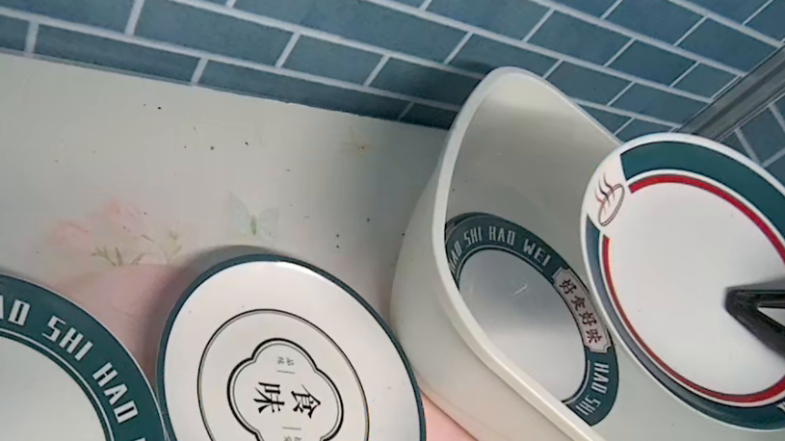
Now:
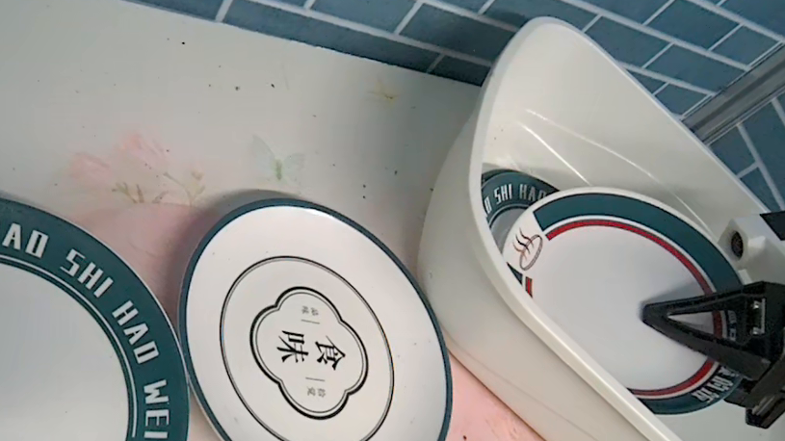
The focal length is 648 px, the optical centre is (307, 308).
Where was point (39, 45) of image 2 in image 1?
[20, 119]
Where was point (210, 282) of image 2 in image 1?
[187, 339]
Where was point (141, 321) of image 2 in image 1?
[120, 381]
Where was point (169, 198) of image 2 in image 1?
[147, 259]
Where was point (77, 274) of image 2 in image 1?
[58, 340]
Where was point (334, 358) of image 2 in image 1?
[310, 406]
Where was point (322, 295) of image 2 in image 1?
[297, 344]
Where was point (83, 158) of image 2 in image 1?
[63, 225]
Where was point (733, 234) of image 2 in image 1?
moved
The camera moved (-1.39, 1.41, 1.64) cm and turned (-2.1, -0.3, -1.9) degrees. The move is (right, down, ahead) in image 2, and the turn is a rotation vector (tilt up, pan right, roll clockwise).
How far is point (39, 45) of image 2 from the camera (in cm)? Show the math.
In image 1: (20, 119)
Lens distortion: small, but non-square pixels can throw off triangulation
Estimated depth ~ 37.6 cm
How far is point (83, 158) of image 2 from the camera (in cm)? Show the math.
In image 1: (63, 225)
Lens distortion: small, but non-square pixels can throw off triangulation
Estimated depth ~ 36.1 cm
